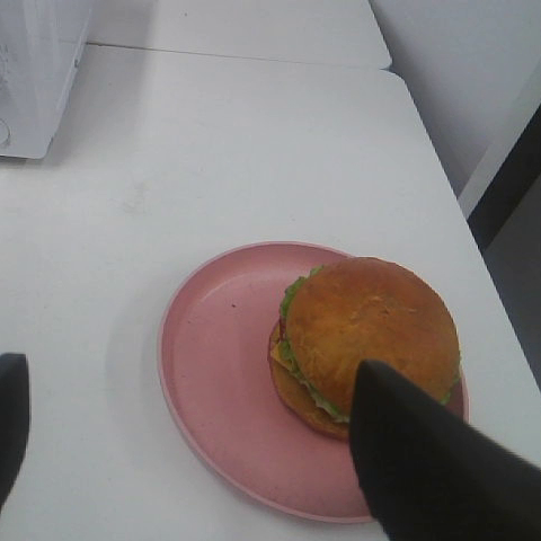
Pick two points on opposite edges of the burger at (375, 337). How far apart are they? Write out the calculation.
Real span ≈ 11.2 cm
Opposite edges: (272, 374), (449, 311)
Span in pixels = √((449 - 272)² + (374 - 311)²) = 188 px
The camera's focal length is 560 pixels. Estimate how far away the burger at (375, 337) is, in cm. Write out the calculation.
Depth = focal length · real span / span in pixels = 560 · 11.2 / 188 = 33.4 cm
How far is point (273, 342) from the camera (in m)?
0.373
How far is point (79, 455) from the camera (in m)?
0.347
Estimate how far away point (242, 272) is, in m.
0.440
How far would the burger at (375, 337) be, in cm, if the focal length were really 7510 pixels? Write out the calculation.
Depth = focal length · real span / span in pixels = 7510 · 11.2 / 188 = 447.4 cm
